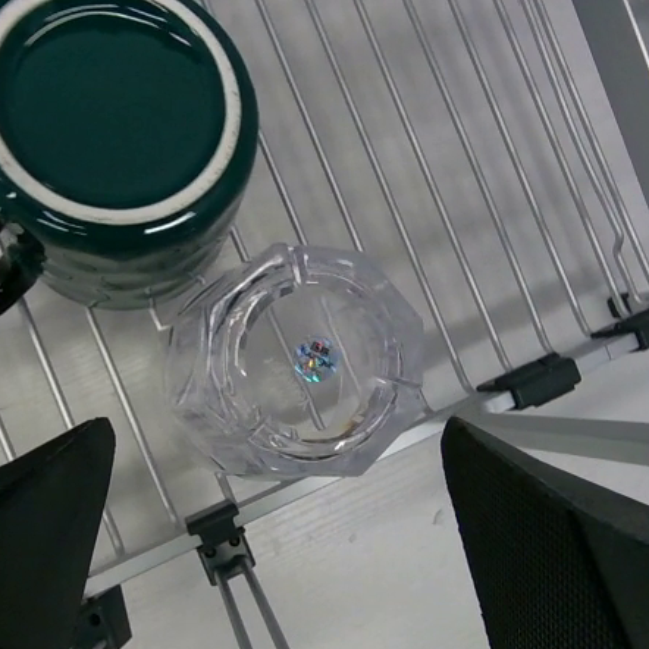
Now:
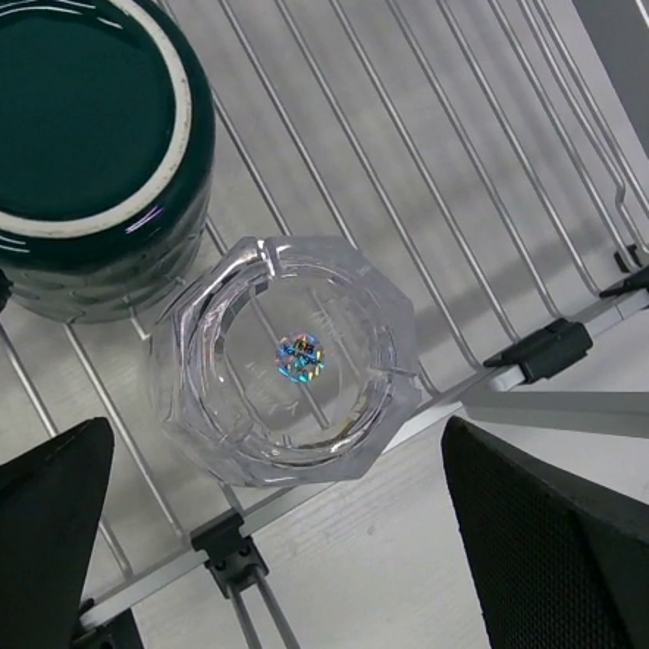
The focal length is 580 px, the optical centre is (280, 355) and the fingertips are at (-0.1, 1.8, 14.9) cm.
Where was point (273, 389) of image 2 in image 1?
[288, 386]
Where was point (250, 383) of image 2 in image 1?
[265, 379]
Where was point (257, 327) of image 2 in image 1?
[269, 330]
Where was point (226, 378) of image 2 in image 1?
[246, 371]
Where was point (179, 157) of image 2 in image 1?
[225, 163]
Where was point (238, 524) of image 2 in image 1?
[233, 514]
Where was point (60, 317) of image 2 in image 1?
[84, 300]
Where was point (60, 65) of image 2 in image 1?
[127, 69]
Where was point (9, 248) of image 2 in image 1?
[58, 228]
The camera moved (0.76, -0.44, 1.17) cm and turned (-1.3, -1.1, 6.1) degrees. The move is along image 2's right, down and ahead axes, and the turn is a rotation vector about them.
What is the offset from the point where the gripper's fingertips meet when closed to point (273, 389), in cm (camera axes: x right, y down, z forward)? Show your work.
Match in image 1: (288, 386)
Lens distortion: small
Corrected for the turn = (288, 386) rotated by (1.3, 1.1, -6.1) degrees = (302, 371)
Parallax in x = 302 - 273 = 29 px
Pixels from centre = 302 - 280 = 22 px
Depth = (focal length * move right - pixels from centre * move ahead) / parallax = (580 * 0.76 - 22 * 1.17) / 29 = (440.8 - 25.74) / 29 = 415.06 / 29 = 14.3 cm
Right of the camera = (x - centre x) * depth / focal length = (273 - 280) * 14.3 / 580 = -0.2 cm
Down from the camera = (y - centre y) * depth / focal length = (389 - 355) * 14.3 / 580 = 0.8 cm
From the fingertips = (right, down, depth) - fingertips = (-0.2, 0.8, 14.3) - (-0.1, 1.8, 14.9) = (-0.1, -1.0, -0.6) cm
Between the fingers? maybe
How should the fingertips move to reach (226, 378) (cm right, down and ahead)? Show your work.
Match in image 1: (246, 371)
Lens distortion: small
Corrected for the turn = (246, 371) rotated by (1.3, 1.1, -6.1) degrees = (258, 361)
Parallax in x = 258 - 226 = 32 px
Pixels from centre = 258 - 280 = -22 px
Depth = (focal length * move right - pixels from centre * move ahead) / parallax = (580 * 0.76 - (-22) * 1.17) / 32 = (440.8 - (-25.74)) / 32 = 466.54 / 32 = 14.6 cm
Right of the camera = (x - centre x) * depth / focal length = (226 - 280) * 14.6 / 580 = -1.4 cm
Down from the camera = (y - centre y) * depth / focal length = (378 - 355) * 14.6 / 580 = 0.6 cm
From the fingertips = (right, down, depth) - fingertips = (-1.4, 0.6, 14.6) - (-0.1, 1.8, 14.9) = (-1.3, -1.2, -0.3) cm
Between the fingers? maybe
